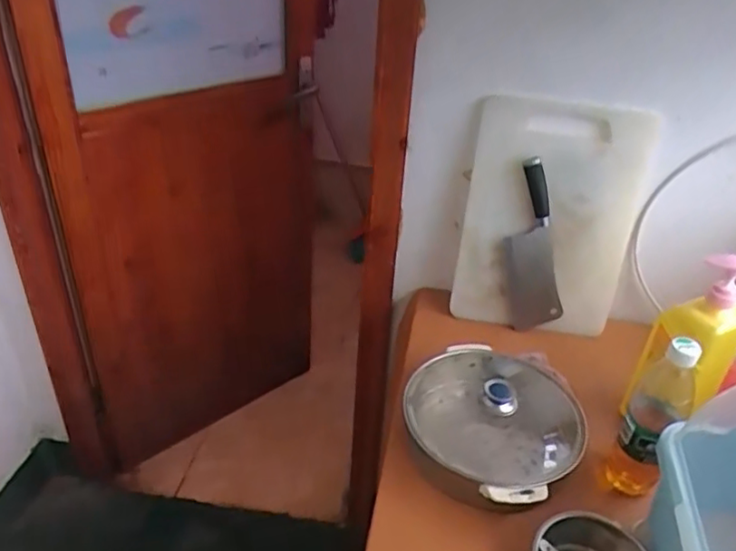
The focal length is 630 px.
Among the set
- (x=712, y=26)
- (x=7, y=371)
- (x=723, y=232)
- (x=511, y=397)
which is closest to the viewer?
(x=511, y=397)

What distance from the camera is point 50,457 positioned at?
1.63 m

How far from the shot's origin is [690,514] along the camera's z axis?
0.59 metres

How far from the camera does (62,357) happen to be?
1.41m

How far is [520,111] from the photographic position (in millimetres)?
896

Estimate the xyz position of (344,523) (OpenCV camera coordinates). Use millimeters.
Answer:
(-59, 633, 1614)

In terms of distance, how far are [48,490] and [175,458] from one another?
330 mm

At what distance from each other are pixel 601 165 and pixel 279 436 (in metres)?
1.17

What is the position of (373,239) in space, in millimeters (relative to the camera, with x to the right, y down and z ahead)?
(11, -64, 1128)

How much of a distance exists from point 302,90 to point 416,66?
0.55 m

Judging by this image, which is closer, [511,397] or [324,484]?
[511,397]

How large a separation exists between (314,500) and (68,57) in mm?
1176

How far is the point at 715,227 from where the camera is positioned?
997 millimetres

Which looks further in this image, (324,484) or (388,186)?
(324,484)

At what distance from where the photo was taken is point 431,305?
43.69 inches

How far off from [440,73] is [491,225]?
0.25m

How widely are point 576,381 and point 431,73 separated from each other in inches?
22.78

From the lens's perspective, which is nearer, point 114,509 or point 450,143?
point 450,143

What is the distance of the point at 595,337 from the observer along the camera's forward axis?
3.538 ft

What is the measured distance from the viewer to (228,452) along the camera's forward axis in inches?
68.00

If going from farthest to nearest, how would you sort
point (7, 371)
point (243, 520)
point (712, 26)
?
point (243, 520), point (7, 371), point (712, 26)

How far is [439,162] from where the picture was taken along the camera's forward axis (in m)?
1.02

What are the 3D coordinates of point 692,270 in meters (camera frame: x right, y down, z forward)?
(0.527, -0.008, 1.026)
